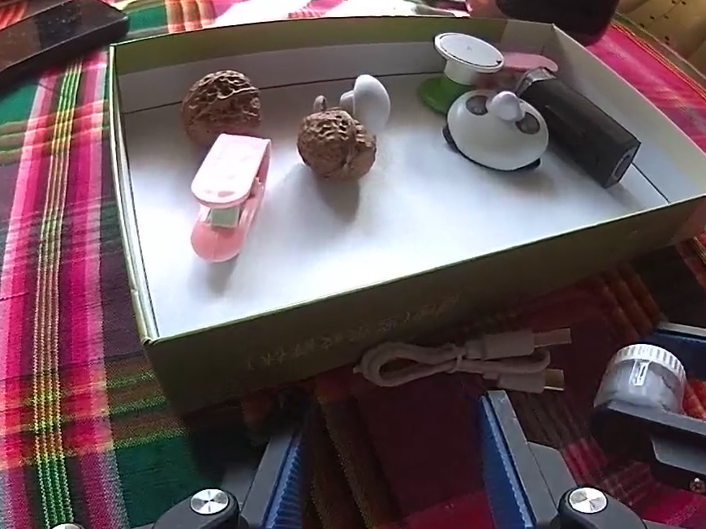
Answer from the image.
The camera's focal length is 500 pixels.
[request] Hey, how wide's the round white gadget seen at (497, 131)?
[reply] 4.5 cm
[request] How far away from the viewer does the round white gadget seen at (497, 131) sit?
[reply] 20.4 cm
[request] Looking at this photo, what's the depth of the pink clip seen at (230, 178)?
[reply] 13.9 cm
